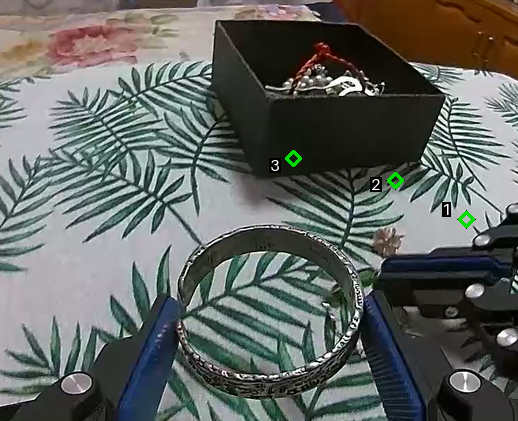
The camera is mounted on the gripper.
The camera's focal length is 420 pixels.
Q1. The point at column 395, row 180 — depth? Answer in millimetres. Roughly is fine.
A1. approximately 273 millimeters

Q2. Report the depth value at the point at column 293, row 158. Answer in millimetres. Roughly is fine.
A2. approximately 250 millimeters

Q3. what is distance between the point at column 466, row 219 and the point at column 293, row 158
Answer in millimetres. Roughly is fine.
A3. approximately 121 millimeters

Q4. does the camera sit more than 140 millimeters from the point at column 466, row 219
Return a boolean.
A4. true

